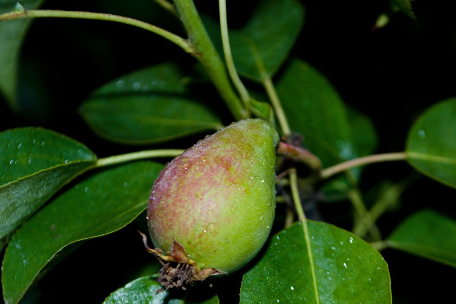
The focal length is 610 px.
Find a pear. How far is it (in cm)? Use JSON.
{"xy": [214, 203], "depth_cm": 14.6}
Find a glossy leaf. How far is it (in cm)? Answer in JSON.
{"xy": [146, 108], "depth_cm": 22.8}
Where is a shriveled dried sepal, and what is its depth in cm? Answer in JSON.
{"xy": [177, 267], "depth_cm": 15.2}
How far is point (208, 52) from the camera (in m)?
0.17
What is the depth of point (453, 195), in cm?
25.7
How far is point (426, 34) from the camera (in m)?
0.26
